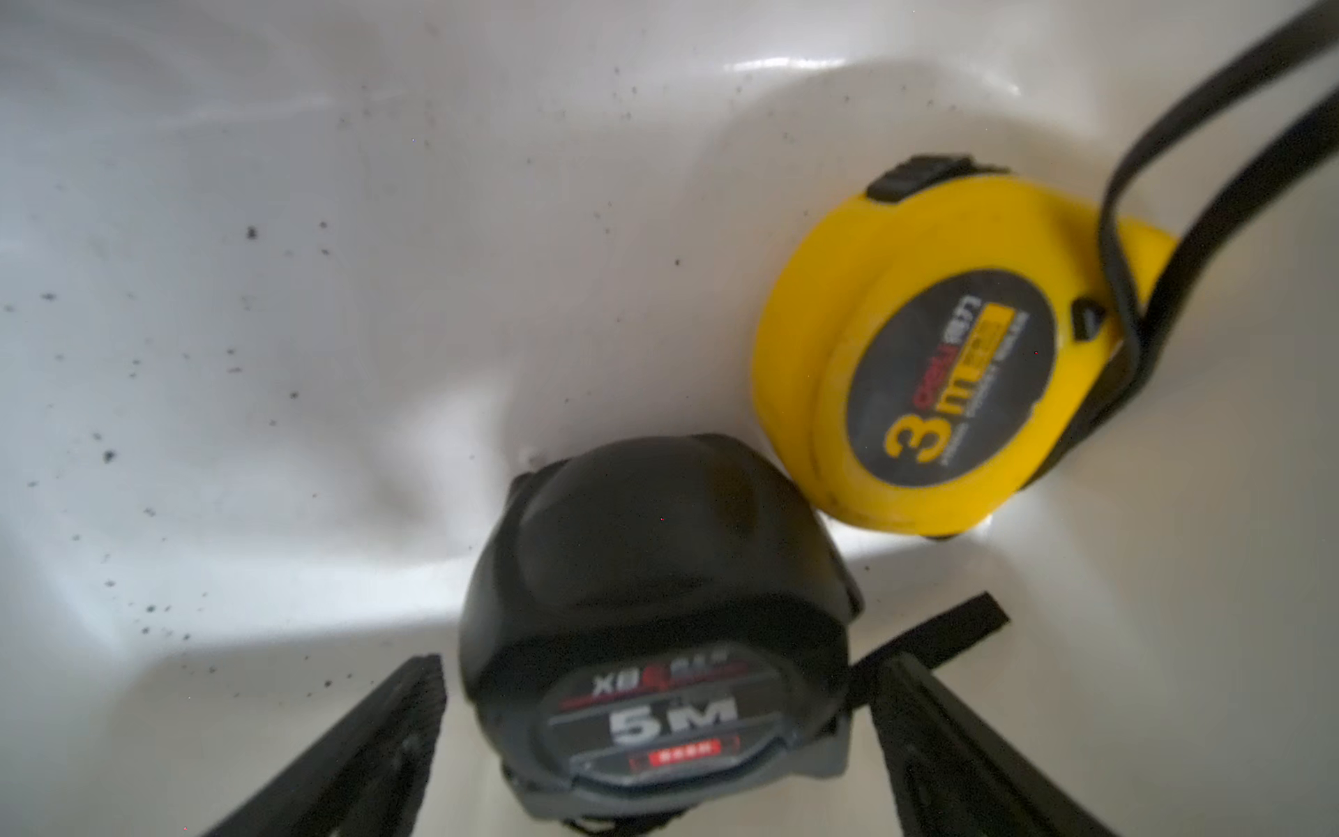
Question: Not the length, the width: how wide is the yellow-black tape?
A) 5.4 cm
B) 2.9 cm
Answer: A)

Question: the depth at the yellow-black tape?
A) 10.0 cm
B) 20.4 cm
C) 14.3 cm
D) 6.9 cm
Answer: D)

